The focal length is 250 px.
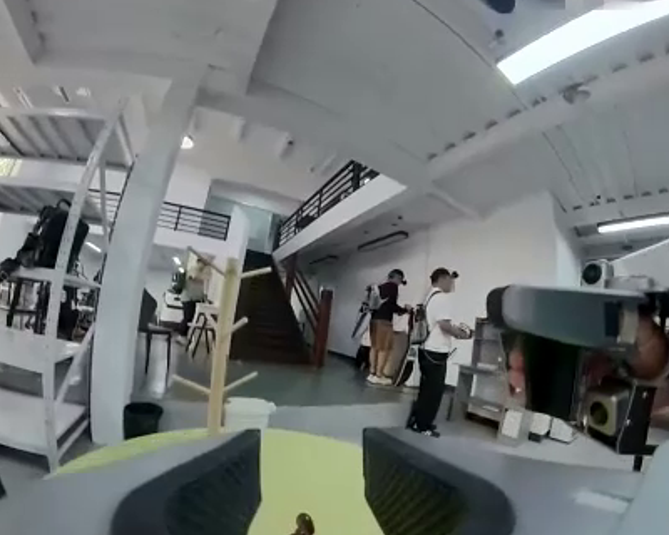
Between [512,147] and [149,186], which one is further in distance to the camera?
[512,147]

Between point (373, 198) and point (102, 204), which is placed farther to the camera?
point (373, 198)

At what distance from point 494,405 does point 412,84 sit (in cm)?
355.7

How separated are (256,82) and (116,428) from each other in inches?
116.77

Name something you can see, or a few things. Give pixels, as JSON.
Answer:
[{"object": "spoon", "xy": [301, 532]}]

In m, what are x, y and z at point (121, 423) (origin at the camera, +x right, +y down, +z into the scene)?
(-1.360, 0.948, 1.091)

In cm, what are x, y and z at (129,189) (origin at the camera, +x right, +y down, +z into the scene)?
(-134.5, -57.1, 139.0)

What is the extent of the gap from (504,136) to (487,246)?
1.844 metres

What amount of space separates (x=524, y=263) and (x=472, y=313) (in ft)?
3.389

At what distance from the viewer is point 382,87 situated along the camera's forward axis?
2064 mm

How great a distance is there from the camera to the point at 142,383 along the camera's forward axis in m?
1.573

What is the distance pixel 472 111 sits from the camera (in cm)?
210.1

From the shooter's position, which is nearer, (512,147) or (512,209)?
(512,147)

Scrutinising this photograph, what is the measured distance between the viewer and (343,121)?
8.230ft

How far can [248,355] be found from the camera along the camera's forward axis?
3779mm

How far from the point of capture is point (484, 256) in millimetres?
3560

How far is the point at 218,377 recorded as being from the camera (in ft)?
1.143

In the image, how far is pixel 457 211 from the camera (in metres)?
3.984
